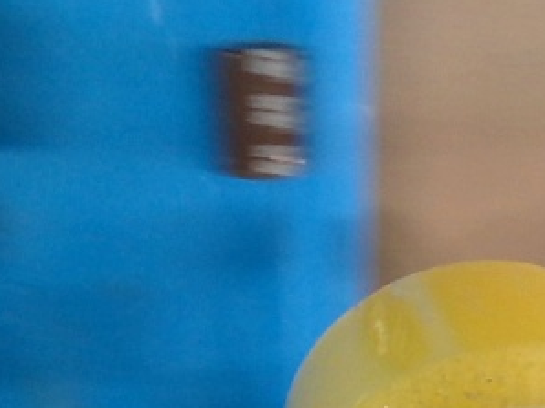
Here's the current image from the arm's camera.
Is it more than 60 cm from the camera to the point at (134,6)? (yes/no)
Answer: No
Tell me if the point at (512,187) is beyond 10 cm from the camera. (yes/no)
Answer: Yes
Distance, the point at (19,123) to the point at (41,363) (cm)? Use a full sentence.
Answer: The point at (19,123) and the point at (41,363) are 9.7 cm apart.
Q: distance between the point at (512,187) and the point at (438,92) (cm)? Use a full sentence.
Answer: Measured point to point, the point at (512,187) and the point at (438,92) are 5.1 cm apart.
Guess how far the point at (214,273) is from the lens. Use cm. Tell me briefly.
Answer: The point at (214,273) sits 28.6 cm from the camera.
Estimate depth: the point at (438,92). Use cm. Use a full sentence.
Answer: The photo places the point at (438,92) at a depth of 26.9 cm.
